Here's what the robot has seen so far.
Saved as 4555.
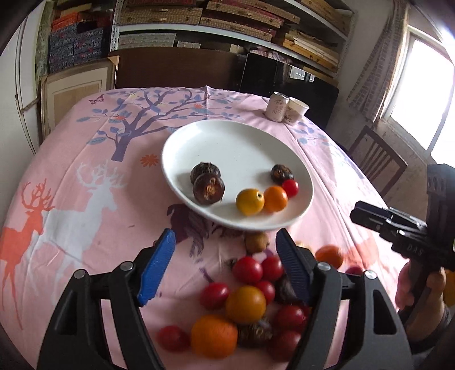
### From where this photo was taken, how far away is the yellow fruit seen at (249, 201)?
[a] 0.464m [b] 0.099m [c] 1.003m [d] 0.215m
d

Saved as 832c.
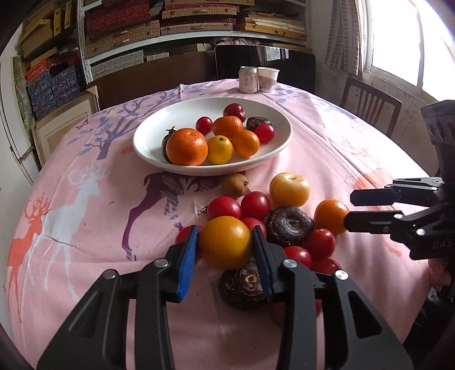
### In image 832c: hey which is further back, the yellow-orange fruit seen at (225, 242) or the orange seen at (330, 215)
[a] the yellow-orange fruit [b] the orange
b

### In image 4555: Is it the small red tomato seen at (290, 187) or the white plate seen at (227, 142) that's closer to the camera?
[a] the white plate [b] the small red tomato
b

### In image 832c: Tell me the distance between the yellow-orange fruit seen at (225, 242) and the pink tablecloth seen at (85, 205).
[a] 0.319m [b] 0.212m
b

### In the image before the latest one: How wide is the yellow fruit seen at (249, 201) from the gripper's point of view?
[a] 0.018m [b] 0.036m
b

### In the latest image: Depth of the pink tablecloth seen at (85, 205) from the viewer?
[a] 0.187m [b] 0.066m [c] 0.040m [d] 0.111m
a

